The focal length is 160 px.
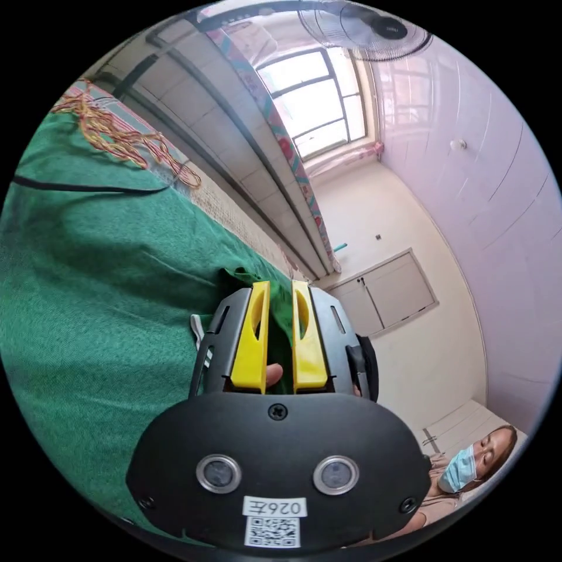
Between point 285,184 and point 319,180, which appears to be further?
point 319,180

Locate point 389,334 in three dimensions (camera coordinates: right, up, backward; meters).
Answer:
(1.778, -0.809, -2.333)

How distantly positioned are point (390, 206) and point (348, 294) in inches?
77.60

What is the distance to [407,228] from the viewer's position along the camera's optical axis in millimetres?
2440

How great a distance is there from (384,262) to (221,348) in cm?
311.2

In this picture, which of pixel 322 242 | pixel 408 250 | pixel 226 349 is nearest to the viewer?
pixel 226 349

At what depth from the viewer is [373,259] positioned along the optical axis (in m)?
2.66

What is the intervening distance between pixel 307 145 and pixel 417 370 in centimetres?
448.8

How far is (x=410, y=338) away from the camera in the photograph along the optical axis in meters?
2.16

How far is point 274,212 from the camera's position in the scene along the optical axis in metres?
1.20

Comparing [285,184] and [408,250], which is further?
[408,250]

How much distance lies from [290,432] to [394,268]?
3.13 metres

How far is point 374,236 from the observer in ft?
8.82

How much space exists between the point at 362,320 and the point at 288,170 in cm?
251.9

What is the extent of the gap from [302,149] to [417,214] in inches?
100.08

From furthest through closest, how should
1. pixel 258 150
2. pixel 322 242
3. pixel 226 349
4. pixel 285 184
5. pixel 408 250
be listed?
1. pixel 408 250
2. pixel 322 242
3. pixel 285 184
4. pixel 258 150
5. pixel 226 349

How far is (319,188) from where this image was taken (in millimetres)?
3239

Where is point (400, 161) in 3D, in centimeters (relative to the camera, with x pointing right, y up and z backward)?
(235.0, 247.7, -221.1)

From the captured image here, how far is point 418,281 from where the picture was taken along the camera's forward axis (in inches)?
89.01

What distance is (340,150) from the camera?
2.54m

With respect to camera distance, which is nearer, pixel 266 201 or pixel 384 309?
pixel 266 201

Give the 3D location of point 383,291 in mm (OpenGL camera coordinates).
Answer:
(1726, -91, -2506)

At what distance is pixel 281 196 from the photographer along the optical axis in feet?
3.53
